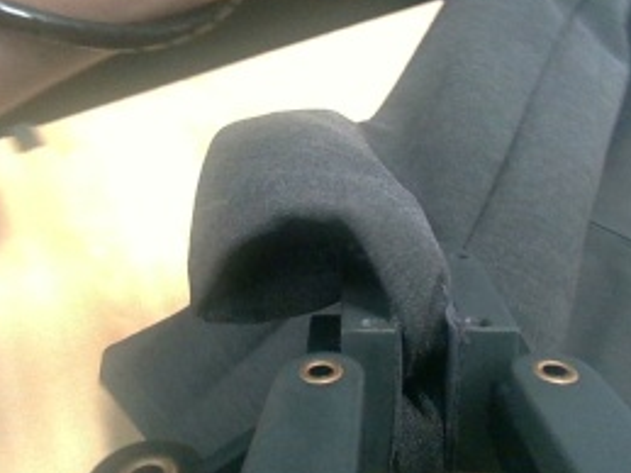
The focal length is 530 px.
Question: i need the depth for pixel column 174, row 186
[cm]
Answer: Somewhere near 43.7 cm.

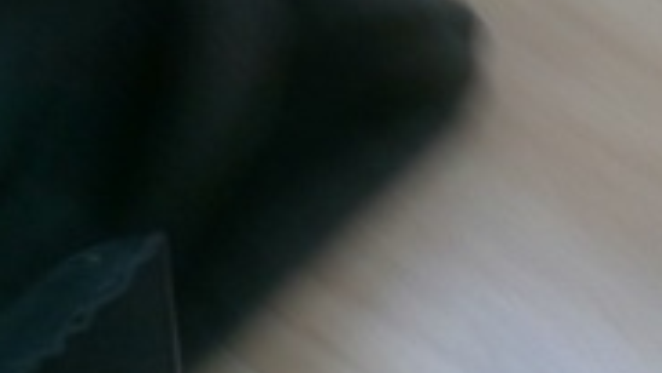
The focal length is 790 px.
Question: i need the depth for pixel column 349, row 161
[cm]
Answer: Somewhere near 16.8 cm.

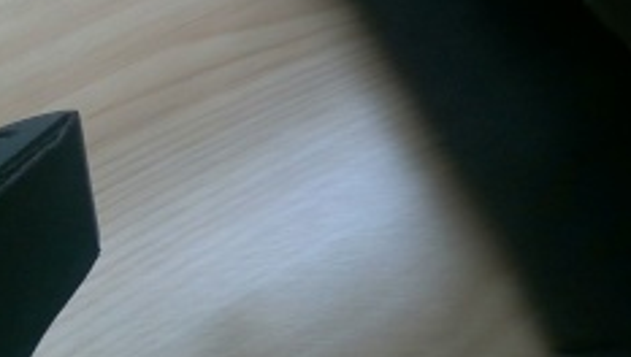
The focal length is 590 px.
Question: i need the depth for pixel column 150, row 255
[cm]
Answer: Somewhere near 16.2 cm.

